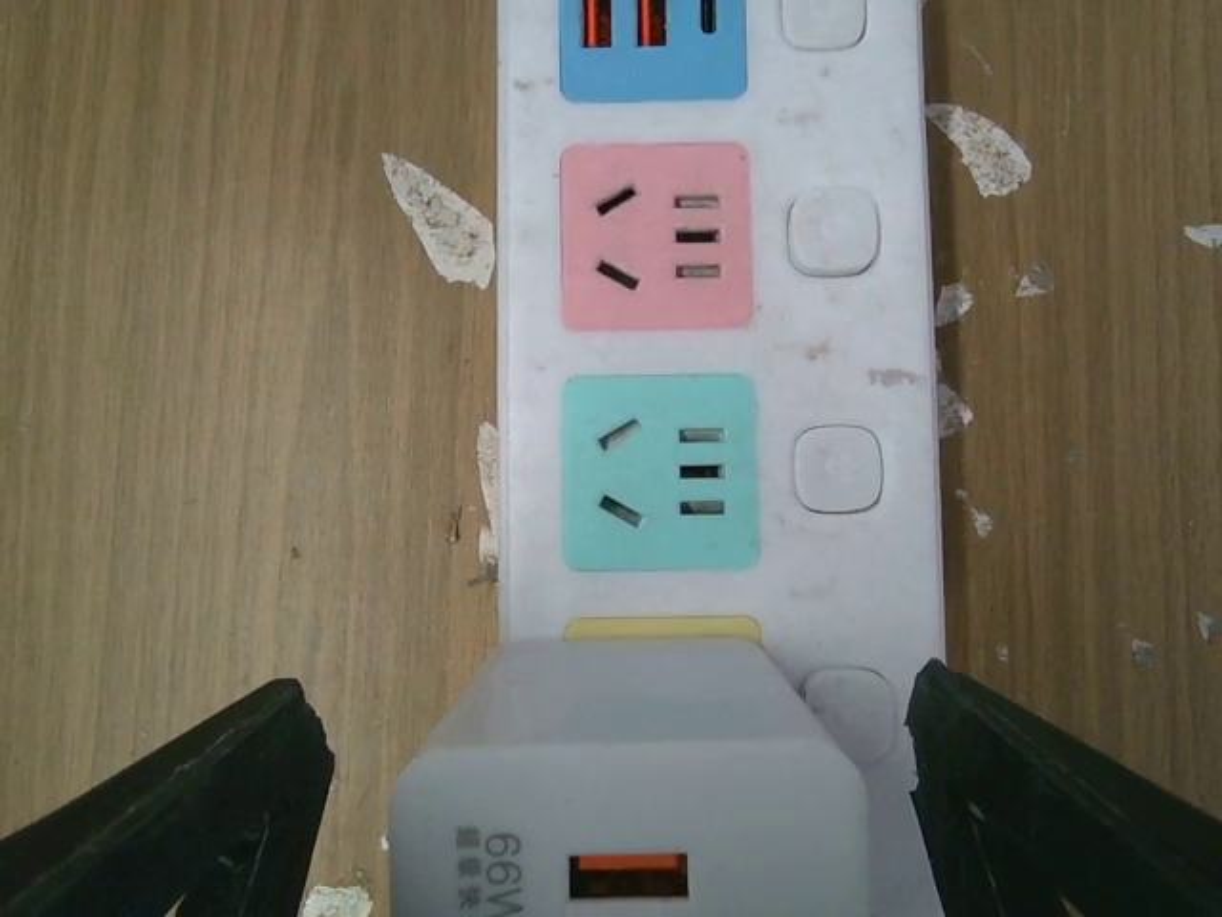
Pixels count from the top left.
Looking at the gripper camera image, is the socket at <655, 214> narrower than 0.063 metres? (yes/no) yes
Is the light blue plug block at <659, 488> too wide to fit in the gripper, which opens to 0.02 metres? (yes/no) yes
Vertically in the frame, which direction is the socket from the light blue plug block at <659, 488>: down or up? up
